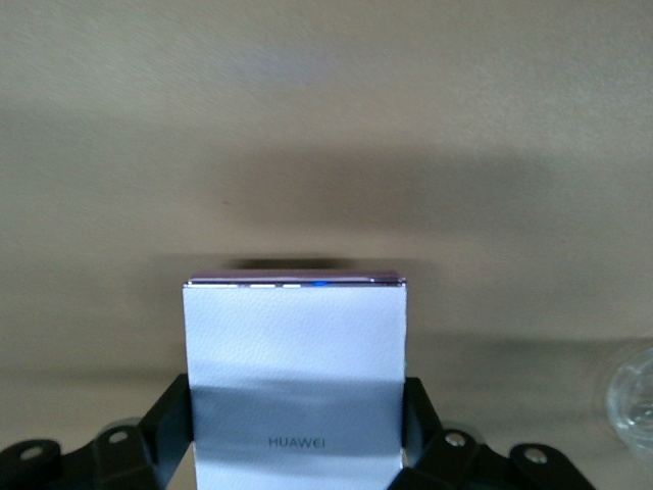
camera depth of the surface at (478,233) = 17 cm
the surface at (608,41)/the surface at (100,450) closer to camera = the surface at (100,450)
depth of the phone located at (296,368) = 13 cm
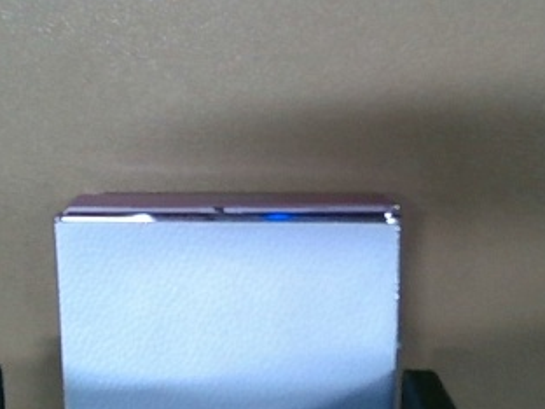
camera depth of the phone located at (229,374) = 15 cm
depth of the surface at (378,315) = 14 cm
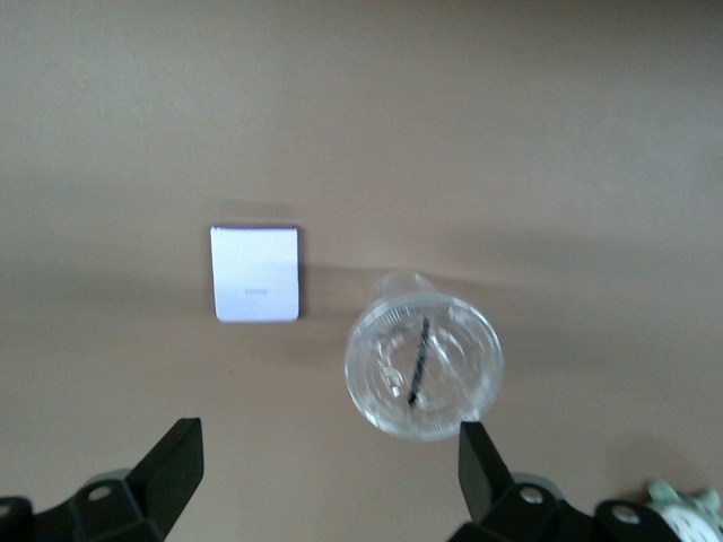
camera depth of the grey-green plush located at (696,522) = 43 cm
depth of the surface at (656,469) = 47 cm
